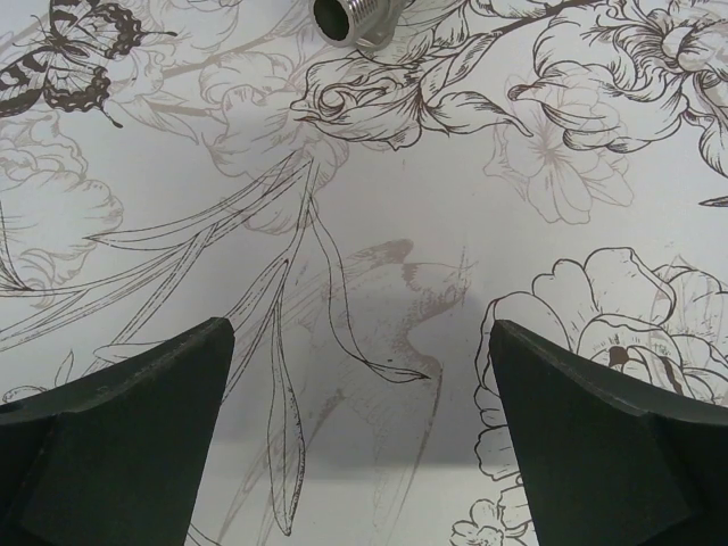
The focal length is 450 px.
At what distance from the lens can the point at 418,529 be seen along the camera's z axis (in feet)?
0.489

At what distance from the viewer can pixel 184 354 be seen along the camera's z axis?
0.112 metres

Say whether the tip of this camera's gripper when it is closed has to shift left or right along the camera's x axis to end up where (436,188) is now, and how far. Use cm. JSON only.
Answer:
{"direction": "right", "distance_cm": 3.3}

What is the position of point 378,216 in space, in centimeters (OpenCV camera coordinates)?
(0.5, -2.2, 16.8)

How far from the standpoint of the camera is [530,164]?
16.8 cm

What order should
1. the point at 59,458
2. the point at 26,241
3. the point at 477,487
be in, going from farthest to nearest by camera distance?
the point at 26,241
the point at 477,487
the point at 59,458

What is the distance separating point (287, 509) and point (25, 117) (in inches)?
7.35

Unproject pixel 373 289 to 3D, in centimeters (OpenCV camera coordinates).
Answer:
(0.3, 0.5, 16.3)

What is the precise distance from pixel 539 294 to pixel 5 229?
0.680 ft

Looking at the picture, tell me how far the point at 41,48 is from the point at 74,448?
0.193 m

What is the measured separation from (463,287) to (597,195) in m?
0.062

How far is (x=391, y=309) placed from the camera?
16.2 cm

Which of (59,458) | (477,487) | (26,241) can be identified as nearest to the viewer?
(59,458)

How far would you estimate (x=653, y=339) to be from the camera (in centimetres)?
15.6

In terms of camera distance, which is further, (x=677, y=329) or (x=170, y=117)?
(x=170, y=117)

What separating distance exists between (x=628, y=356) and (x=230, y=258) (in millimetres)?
148

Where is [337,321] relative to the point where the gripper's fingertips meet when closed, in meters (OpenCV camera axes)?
(-0.004, -0.001, 0.012)

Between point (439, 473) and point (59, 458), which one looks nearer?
point (59, 458)

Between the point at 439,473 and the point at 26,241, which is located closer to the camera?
the point at 439,473

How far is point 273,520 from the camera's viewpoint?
0.152 metres

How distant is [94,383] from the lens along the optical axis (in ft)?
0.290

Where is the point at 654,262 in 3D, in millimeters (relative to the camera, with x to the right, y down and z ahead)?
(105, -5, 160)

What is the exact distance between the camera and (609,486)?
0.253ft

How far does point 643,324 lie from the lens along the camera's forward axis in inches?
6.16

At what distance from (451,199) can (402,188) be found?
0.019 m

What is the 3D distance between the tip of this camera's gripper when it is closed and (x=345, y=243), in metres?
0.034

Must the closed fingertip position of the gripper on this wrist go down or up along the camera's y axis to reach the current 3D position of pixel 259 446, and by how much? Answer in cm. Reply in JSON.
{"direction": "down", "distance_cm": 4.3}
